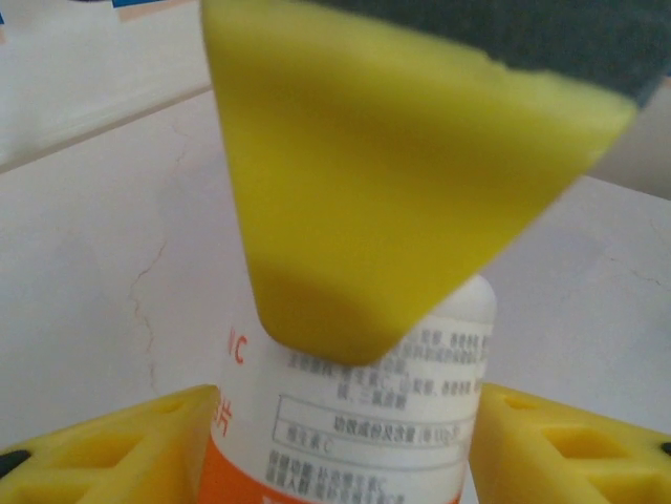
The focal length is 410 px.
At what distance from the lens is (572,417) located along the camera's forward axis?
0.068 m

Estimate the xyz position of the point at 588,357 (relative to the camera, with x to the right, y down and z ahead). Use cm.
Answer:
(19.6, 8.2, 31.8)

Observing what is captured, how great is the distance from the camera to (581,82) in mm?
31

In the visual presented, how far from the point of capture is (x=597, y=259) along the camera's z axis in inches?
16.29

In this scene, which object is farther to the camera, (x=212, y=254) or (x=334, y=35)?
(x=212, y=254)

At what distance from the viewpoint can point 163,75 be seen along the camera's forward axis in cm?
59.5

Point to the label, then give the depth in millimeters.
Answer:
(367, 421), 57 millimeters

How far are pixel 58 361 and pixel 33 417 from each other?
0.039 metres

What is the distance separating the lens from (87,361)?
275mm

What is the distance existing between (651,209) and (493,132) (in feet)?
1.976

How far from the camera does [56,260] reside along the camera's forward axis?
0.341 m

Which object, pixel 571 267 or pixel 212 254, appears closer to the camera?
pixel 212 254

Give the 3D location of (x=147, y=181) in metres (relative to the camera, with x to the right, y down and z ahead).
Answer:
(-0.204, -0.076, 0.444)

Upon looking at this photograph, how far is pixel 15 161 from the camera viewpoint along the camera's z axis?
1.507 ft

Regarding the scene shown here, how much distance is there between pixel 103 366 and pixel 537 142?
30.8cm

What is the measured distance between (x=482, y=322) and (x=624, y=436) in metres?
0.028

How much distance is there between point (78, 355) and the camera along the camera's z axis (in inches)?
10.93

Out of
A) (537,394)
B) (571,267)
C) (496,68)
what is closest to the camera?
(496,68)
